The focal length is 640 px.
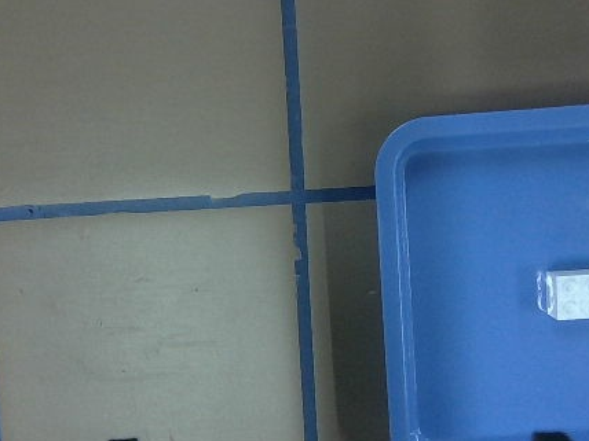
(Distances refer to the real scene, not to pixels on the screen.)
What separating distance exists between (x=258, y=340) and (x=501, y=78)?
0.850ft

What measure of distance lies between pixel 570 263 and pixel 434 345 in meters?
0.116

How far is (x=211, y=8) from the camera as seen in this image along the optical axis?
0.451 m

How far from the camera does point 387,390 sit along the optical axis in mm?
481

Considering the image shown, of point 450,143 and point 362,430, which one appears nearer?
point 450,143

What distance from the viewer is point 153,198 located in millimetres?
464

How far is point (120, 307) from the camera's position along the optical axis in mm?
473

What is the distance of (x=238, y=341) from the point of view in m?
0.476

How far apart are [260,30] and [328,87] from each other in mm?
62

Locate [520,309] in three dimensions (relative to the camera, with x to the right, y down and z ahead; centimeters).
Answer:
(16.7, 6.6, 47.5)

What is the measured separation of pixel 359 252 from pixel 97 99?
22.0cm

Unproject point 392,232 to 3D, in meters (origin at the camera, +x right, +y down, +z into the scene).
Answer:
(0.067, 0.008, 0.436)

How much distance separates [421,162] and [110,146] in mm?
225

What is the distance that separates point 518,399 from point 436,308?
3.67 inches

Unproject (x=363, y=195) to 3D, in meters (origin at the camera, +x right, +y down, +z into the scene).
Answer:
(0.051, -0.018, 0.466)

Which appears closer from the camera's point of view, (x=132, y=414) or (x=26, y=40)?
(x=26, y=40)

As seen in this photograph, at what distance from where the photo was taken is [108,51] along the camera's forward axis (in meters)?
0.453

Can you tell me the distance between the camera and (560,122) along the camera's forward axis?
1.406 feet

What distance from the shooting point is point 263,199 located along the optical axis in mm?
465

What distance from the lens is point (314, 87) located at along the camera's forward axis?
1.501ft
